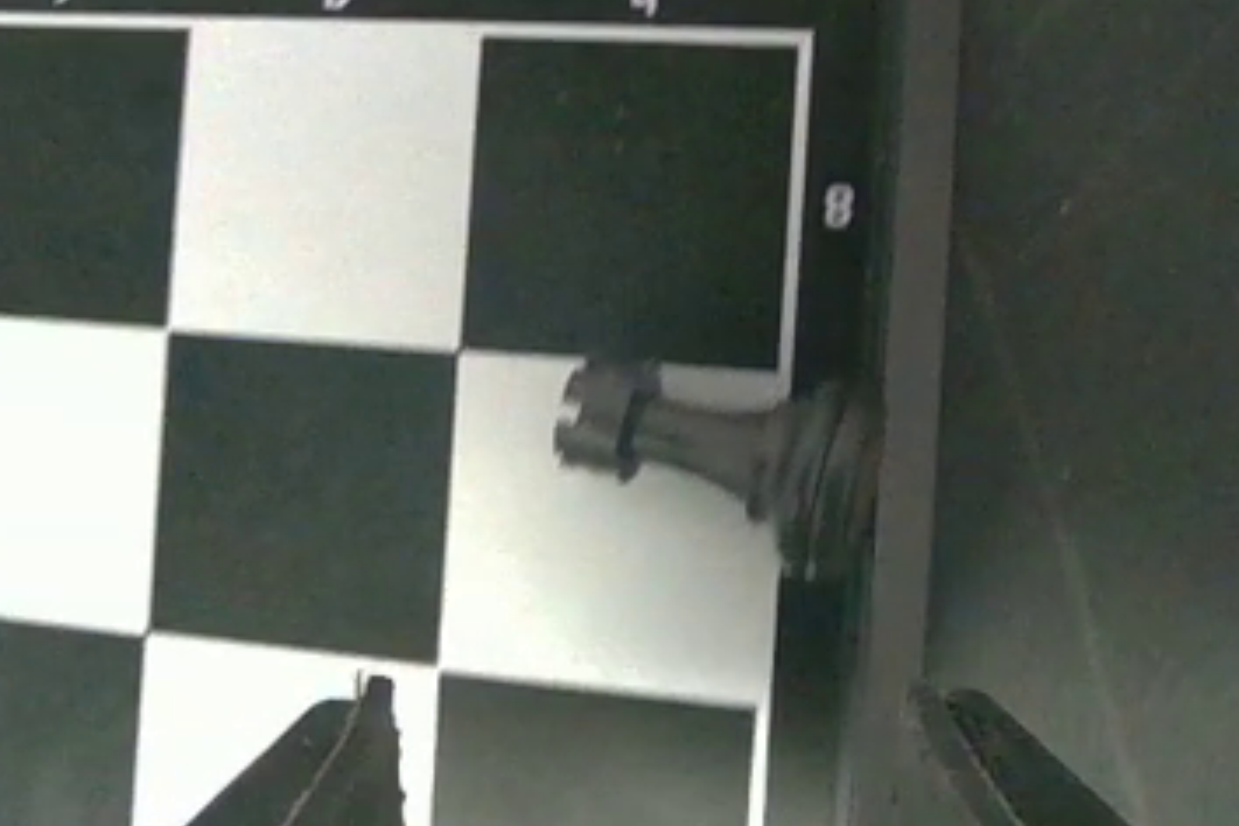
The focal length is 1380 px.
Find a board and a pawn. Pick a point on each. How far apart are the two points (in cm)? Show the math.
Board: at (43, 348), depth ~ 14.4 cm
Pawn: at (799, 460), depth ~ 12.7 cm
Gap across the image ~ 7.8 cm
Depth gap = 14.4 - 12.7 = 1.7 cm
Total distance = sqrt(gap across the image**2 + depth gap**2) = sqrt(7.8**2 + 1.7**2) = 8.0 cm
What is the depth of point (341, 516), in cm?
13.7
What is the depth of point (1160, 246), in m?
0.138
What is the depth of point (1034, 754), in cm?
7.9
